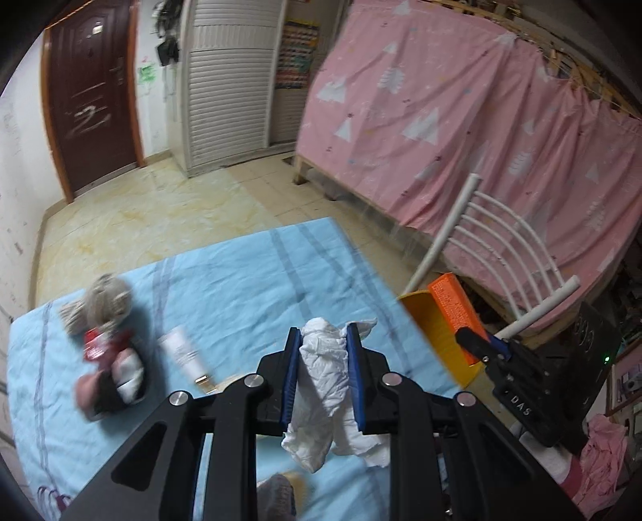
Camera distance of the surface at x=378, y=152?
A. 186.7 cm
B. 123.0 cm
B
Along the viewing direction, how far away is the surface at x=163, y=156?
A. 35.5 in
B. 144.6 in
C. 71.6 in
C
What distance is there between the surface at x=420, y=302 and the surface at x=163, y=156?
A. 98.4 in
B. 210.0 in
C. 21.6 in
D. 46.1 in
A
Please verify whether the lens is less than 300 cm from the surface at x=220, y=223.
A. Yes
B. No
A
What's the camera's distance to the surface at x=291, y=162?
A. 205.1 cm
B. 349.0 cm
A
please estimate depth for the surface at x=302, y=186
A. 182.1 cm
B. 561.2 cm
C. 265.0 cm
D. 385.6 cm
A
